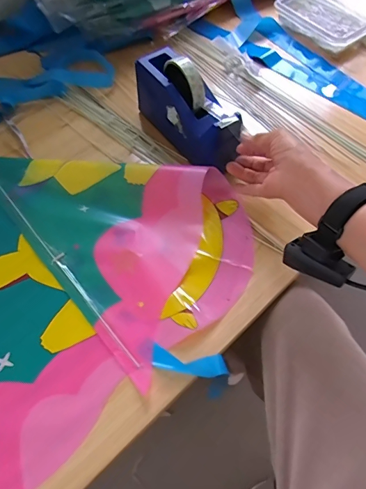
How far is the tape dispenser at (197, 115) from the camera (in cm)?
59.1
